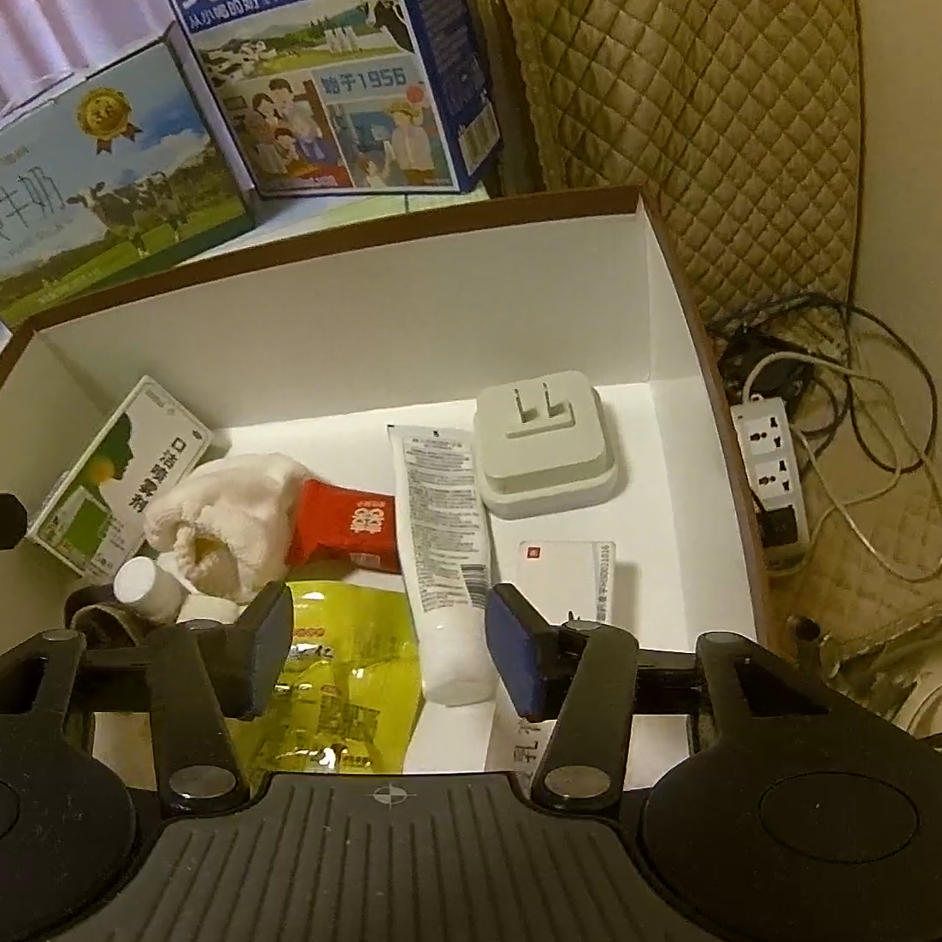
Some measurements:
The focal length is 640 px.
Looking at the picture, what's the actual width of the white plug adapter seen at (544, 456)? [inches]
2.3 in.
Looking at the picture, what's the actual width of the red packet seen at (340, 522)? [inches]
1.8 in.
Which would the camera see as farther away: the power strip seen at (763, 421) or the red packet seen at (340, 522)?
The power strip.
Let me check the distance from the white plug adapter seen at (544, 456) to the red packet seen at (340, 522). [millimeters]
96 mm.
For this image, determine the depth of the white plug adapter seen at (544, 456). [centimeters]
27.5 cm.
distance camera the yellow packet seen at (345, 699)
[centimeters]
24.3 cm.
